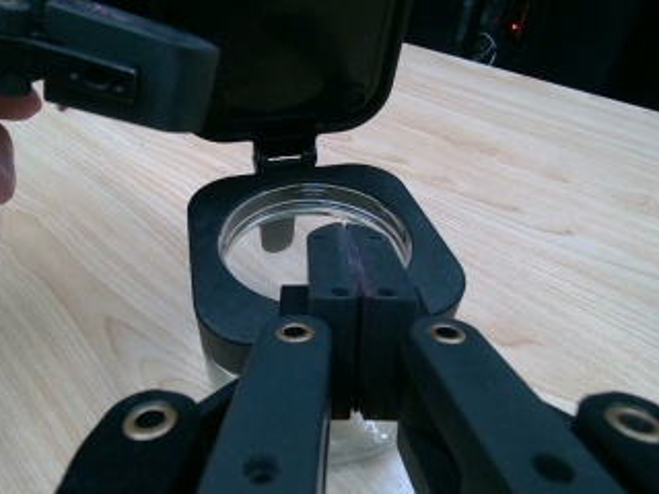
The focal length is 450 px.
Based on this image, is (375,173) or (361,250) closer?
(361,250)

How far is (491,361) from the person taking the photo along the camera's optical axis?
0.214ft

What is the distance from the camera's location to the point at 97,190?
285 millimetres

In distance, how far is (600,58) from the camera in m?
1.327

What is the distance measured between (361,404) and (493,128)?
346 millimetres

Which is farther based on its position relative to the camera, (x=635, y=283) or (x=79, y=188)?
(x=79, y=188)

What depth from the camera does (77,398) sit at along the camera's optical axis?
0.573ft

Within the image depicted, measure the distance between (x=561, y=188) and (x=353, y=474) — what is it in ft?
0.800

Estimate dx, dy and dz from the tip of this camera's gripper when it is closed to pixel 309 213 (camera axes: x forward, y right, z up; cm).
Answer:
(3.6, -1.0, 1.8)

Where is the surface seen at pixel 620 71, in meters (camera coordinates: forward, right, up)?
(1.362, 0.860, 0.522)

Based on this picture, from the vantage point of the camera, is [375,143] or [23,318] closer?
[23,318]

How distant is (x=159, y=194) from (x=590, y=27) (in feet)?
4.983

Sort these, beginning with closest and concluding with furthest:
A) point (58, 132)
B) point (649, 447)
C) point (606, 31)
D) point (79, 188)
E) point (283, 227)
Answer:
point (649, 447) < point (283, 227) < point (79, 188) < point (58, 132) < point (606, 31)

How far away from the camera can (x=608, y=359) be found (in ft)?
0.673

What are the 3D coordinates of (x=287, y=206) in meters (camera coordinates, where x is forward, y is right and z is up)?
(0.146, -0.014, 0.013)

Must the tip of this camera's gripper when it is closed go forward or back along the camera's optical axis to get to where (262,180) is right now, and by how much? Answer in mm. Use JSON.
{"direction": "forward", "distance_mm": 34}

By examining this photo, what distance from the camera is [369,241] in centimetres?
9.8

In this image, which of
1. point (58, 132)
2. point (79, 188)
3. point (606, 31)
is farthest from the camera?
point (606, 31)

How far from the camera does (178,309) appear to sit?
0.212 meters

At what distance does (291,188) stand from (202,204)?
28 millimetres

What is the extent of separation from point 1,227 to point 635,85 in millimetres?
1727

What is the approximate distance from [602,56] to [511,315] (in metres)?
1.427

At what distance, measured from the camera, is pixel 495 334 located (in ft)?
0.695

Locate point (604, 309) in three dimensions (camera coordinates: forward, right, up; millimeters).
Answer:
(228, 136, -31)

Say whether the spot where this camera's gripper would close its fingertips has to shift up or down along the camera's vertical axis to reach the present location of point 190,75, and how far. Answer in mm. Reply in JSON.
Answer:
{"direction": "up", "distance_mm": 50}

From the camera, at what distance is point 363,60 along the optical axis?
151 millimetres

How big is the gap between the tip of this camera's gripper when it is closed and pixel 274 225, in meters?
0.041
